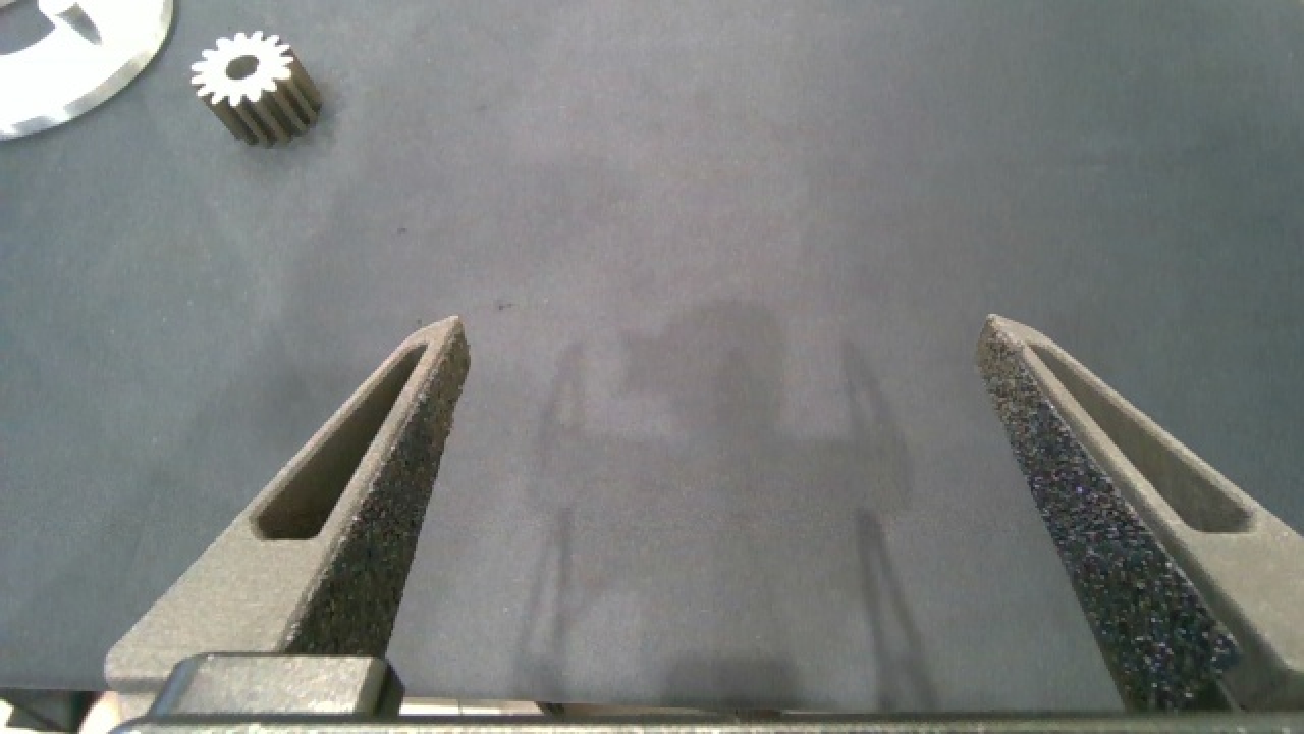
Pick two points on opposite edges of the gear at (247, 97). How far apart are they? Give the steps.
Real span ≈ 4.2 cm
Opposite edges: (222, 121), (295, 54)
Apparent span = √((295 − 222)² + (121 − 54)²) = 99 px
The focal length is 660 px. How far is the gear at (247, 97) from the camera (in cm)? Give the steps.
Depth = focal length × real span / apparent span = 660 × 4.2 / 99 = 28.0 cm
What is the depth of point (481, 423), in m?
0.239
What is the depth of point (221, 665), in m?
0.062
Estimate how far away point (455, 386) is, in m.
0.120
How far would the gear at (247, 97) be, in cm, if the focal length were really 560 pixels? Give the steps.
Depth = focal length × real span / apparent span = 560 × 4.2 / 99 = 23.8 cm
